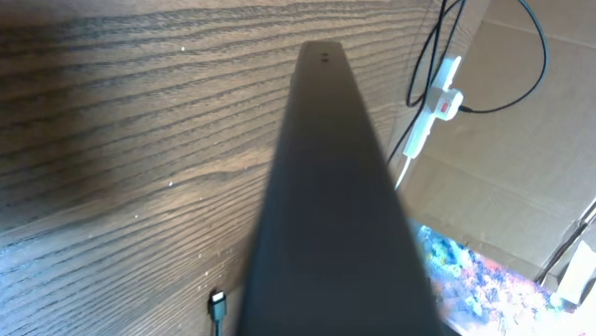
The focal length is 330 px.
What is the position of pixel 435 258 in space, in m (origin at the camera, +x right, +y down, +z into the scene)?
(0.445, 0.292, 1.050)

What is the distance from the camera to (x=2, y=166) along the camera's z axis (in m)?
0.087

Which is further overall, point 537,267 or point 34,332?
point 537,267

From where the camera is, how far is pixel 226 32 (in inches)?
5.24

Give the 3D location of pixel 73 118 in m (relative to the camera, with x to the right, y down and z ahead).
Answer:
(-0.068, -0.015, 0.097)

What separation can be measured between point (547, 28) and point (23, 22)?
100.4 cm

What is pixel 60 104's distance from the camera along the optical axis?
92 mm

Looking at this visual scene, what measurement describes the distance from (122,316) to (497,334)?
1.195m

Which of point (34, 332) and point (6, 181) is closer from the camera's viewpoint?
point (6, 181)

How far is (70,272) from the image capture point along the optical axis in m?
0.120

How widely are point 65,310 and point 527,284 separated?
1133mm

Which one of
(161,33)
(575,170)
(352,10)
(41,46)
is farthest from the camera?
(575,170)

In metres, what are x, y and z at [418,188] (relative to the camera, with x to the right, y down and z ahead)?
(0.379, 0.063, 1.027)

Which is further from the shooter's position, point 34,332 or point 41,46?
point 34,332

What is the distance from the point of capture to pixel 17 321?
110 mm

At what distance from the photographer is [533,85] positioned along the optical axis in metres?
0.812

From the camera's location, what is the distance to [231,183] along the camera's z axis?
0.185m

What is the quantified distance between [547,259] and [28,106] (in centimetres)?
112.9

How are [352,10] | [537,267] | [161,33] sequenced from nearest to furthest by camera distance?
[161,33] < [352,10] < [537,267]

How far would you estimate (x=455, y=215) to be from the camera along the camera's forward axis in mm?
985

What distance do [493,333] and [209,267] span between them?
1145 mm

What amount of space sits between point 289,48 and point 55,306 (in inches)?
6.12

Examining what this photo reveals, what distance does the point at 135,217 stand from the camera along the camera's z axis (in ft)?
0.444
